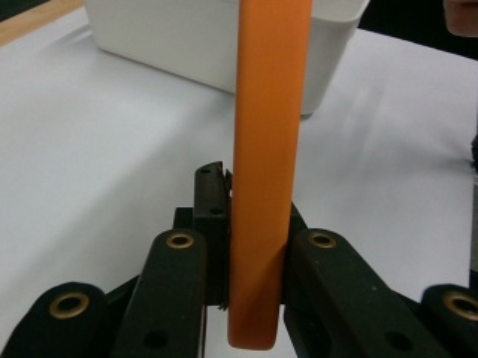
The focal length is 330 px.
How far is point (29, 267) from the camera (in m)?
0.205
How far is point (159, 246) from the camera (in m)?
0.074
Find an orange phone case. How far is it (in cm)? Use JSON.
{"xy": [275, 20], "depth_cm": 6.4}
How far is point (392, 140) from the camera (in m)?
0.295
